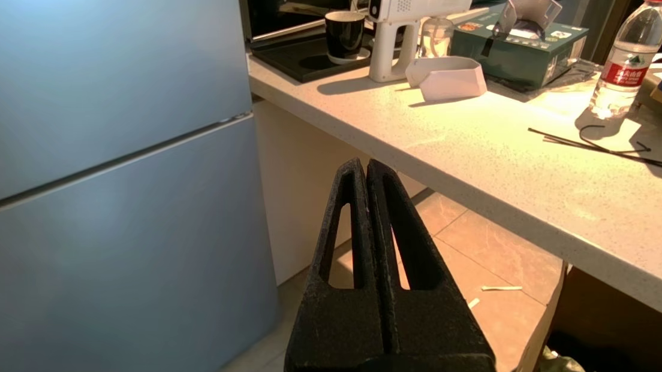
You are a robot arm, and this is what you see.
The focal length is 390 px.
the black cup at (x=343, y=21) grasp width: 84 mm
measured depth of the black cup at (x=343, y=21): 858 mm
